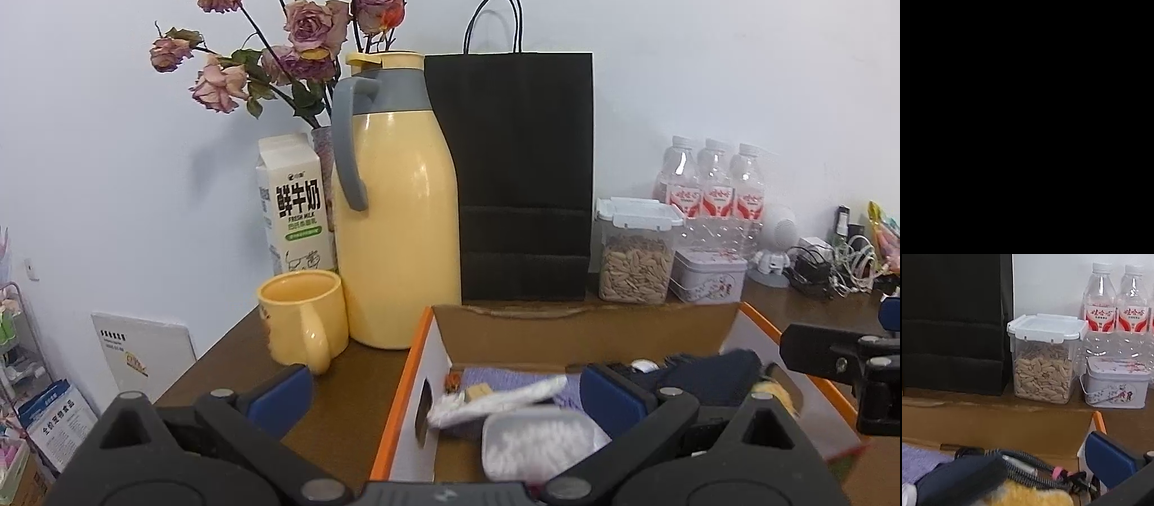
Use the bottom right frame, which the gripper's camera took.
How far does the tin near (x=1115, y=389) lie from the point of view of this shot? Answer: About 518 millimetres from the camera.
What's the camera depth reading for the dark blue pouch near (x=963, y=481)? Answer: 215 millimetres from the camera.
Is the white bottle cap near (x=906, y=498) or is the spot at pixel (x=988, y=260) the farther one from the camera? Answer: The spot at pixel (x=988, y=260) is the farther one.
Along the viewing direction, how far away is the yellow sponge near (x=1032, y=504)? Answer: Somewhere near 247 millimetres.
How far off is the spot at pixel (x=1086, y=358) from whoever took this picture? Answer: Its depth is about 575 millimetres.
Given the spot at pixel (x=902, y=424) and the spot at pixel (x=1141, y=411), return the one farther from the camera. Answer: That would be the spot at pixel (x=1141, y=411).
